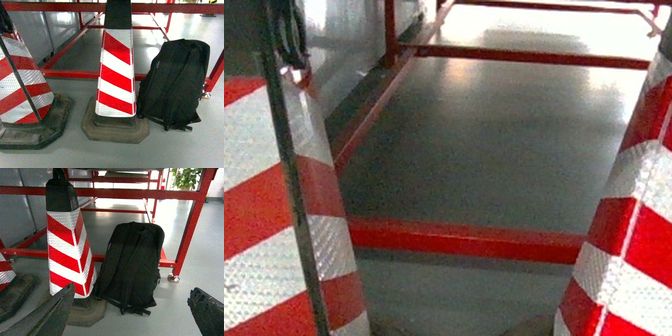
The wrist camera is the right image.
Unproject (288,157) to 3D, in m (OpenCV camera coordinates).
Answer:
(-0.141, -0.008, 0.503)

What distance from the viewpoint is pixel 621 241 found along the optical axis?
1.938 ft

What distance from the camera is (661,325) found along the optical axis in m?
0.603

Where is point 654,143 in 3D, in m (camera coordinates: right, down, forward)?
(0.202, -0.024, 0.559)

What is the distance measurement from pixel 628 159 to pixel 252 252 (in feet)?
1.292

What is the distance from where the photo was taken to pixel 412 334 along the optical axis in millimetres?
847

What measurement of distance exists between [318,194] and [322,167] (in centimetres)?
3.6

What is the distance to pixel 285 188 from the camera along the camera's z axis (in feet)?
1.675

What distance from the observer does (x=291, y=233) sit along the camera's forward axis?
52.5 centimetres

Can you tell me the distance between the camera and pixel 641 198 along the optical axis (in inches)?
22.52

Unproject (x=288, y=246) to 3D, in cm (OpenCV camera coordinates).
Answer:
(-15.1, 7.4, 52.8)

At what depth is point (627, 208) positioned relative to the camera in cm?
58.4

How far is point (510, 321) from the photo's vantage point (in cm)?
96.8

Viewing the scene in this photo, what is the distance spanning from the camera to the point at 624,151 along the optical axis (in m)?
0.624

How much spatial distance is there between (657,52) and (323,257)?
0.395 meters
